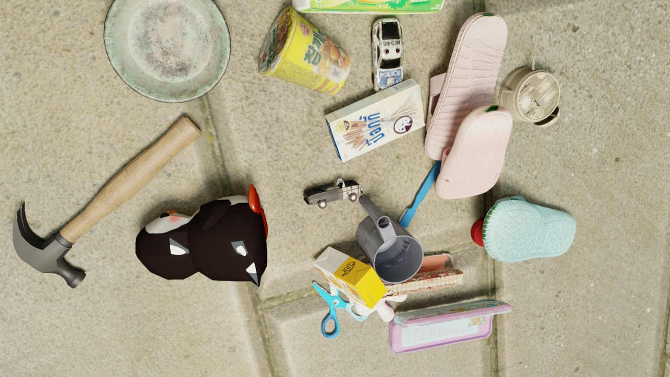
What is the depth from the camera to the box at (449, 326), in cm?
90.6
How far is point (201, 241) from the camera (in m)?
0.628
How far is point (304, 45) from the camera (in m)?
0.621
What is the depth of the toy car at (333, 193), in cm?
77.0
